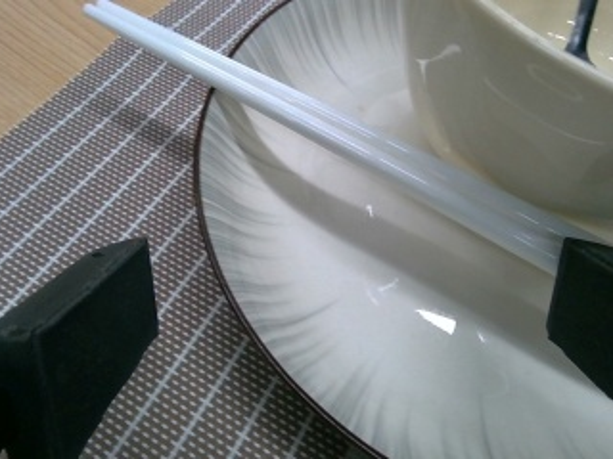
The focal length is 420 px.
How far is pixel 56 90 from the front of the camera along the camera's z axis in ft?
0.527

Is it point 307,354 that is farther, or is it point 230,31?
point 230,31

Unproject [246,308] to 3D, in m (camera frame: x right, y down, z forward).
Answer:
(-0.013, 0.017, 0.089)

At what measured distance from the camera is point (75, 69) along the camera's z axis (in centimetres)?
16.7

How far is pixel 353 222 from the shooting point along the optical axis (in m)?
0.130

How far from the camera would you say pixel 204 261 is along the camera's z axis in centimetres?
12.9

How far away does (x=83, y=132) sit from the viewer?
15.1 cm

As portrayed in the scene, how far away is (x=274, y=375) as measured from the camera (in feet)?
0.372

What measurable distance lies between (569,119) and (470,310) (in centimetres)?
6.2

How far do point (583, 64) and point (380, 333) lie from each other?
0.248 ft

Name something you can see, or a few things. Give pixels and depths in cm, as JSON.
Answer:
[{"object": "white plate", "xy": [340, 316], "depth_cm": 11.2}, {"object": "white chopsticks", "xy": [320, 119], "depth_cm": 11.6}, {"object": "cream bowl", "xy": [577, 115], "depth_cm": 7.2}]

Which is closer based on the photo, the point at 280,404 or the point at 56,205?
the point at 280,404

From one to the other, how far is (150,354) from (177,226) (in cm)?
4.0

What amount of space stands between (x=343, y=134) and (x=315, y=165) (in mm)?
25

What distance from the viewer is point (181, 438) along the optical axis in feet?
0.344

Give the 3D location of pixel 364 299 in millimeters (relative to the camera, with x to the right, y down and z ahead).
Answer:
(16, 20, 117)

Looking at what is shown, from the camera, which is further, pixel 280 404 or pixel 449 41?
pixel 280 404

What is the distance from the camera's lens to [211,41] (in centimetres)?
17.8
